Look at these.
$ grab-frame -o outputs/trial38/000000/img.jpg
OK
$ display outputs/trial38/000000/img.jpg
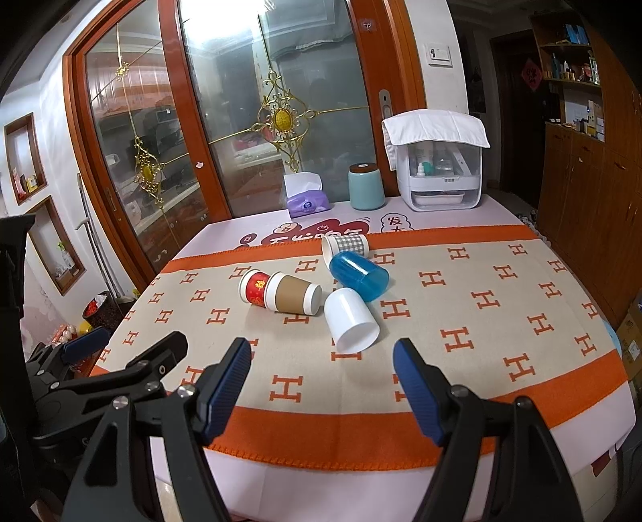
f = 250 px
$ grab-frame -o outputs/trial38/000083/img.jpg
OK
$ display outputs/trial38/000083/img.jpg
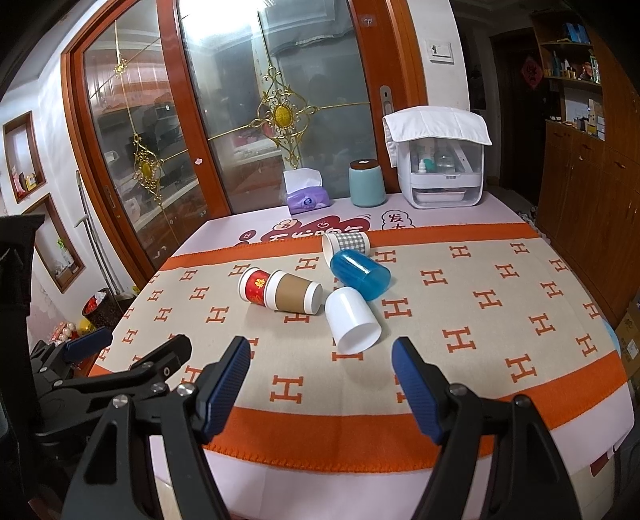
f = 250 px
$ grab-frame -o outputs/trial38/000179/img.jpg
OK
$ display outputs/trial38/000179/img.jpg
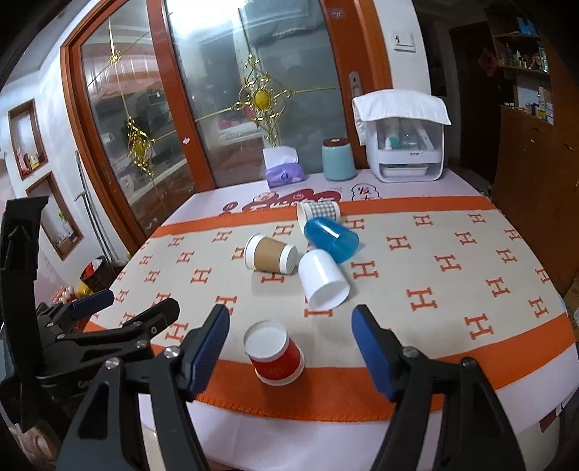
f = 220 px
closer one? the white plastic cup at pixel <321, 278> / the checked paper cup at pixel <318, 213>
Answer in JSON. {"estimate": "white plastic cup"}
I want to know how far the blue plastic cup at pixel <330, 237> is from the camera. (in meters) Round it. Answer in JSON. {"estimate_m": 0.39}
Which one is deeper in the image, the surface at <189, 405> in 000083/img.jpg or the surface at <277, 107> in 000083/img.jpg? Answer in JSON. {"estimate": "surface at <277, 107> in 000083/img.jpg"}
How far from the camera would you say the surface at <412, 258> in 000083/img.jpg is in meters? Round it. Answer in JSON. {"estimate_m": 0.49}
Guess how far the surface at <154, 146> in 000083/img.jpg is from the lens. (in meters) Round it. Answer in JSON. {"estimate_m": 0.78}
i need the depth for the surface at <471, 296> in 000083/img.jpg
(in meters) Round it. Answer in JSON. {"estimate_m": 0.38}
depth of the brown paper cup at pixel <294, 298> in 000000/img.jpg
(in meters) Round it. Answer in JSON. {"estimate_m": 0.40}
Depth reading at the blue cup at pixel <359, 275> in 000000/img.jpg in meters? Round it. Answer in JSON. {"estimate_m": 0.40}
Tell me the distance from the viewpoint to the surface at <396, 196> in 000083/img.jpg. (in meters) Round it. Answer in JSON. {"estimate_m": 0.77}
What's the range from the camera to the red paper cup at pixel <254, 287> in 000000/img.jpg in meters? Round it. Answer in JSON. {"estimate_m": 0.43}
